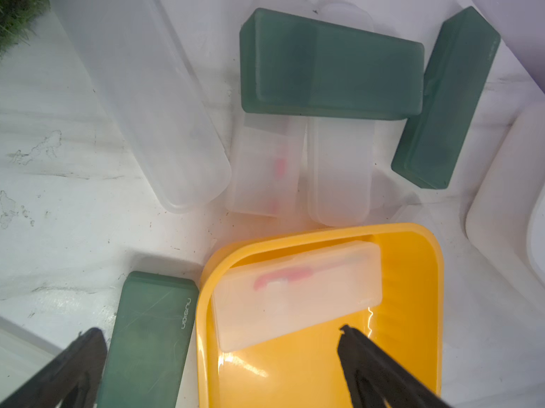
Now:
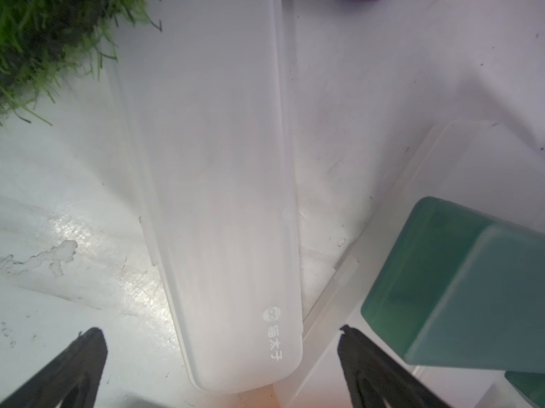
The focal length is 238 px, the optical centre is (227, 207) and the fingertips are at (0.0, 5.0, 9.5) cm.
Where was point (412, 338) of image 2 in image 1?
[253, 82]
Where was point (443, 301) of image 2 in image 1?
[259, 58]
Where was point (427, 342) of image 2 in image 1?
[266, 87]
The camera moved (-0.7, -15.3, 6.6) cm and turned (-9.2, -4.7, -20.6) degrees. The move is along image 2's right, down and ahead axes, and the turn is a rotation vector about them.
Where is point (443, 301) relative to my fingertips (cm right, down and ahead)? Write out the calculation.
Match in image 1: (259, 58)
Lens distortion: small
Corrected for the turn = (259, 58) rotated by (9.2, 4.7, 20.6) degrees = (350, 23)
Parallax in y = 23 - 301 = -278 px
Pixels from centre = 23 - 207 = -184 px
Depth = (focal length * move down - pixels from centre * move ahead) / parallax = (238 * (-15.3) - (-184) * 6.6) / (-278) = (-3641.4 - (-1214.4)) / (-278) = -2427 / (-278) = 8.7 cm
Right of the camera ~ 8.0 cm
Down from the camera ~ 3.3 cm
Offset = (right, down, depth) - fingertips = (8.0, 3.3, 8.7) - (0.0, 5.0, 9.5) = (8.0, -1.7, -0.8) cm
Between the fingers? no
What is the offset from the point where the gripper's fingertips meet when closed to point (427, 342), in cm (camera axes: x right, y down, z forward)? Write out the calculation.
Match in image 1: (266, 87)
Lens distortion: small
Corrected for the turn = (266, 87) rotated by (9.2, 4.7, 20.6) degrees = (343, 60)
Parallax in y = 60 - 342 = -282 px
Pixels from centre = 60 - 207 = -147 px
Depth = (focal length * move down - pixels from centre * move ahead) / parallax = (238 * (-15.3) - (-147) * 6.6) / (-282) = (-3641.4 - (-970.2)) / (-282) = -2671.2 / (-282) = 9.5 cm
Right of the camera ~ 8.0 cm
Down from the camera ~ 5.1 cm
Offset = (right, down, depth) - fingertips = (8.0, 5.1, 9.5) - (0.0, 5.0, 9.5) = (8.0, 0.1, 0.0) cm
Between the fingers? no
